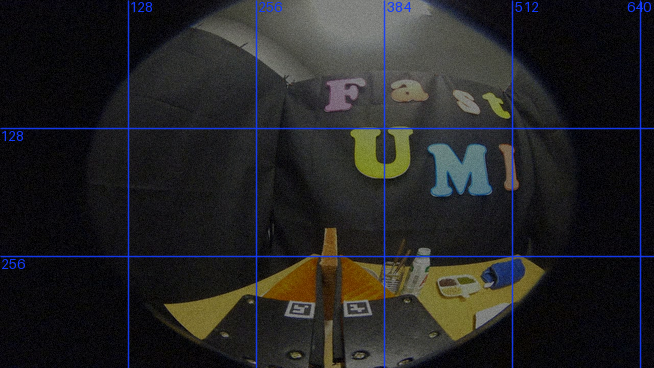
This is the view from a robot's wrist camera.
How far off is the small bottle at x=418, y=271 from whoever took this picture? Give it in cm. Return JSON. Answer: {"result_cm": 35}
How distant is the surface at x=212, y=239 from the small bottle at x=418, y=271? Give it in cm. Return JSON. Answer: {"result_cm": 81}
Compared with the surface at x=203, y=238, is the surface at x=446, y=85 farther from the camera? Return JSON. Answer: {"result": true}
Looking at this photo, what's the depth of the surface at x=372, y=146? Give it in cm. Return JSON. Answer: {"result_cm": 80}
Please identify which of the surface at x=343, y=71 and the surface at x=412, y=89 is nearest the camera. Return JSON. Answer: {"result": "surface at x=412, y=89"}
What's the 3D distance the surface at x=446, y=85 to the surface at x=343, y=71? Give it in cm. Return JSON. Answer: {"result_cm": 154}
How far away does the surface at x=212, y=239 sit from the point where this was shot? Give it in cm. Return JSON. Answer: {"result_cm": 59}
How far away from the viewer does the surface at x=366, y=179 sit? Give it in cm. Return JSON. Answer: {"result_cm": 79}
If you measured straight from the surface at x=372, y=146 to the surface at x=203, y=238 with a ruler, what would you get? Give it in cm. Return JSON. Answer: {"result_cm": 95}
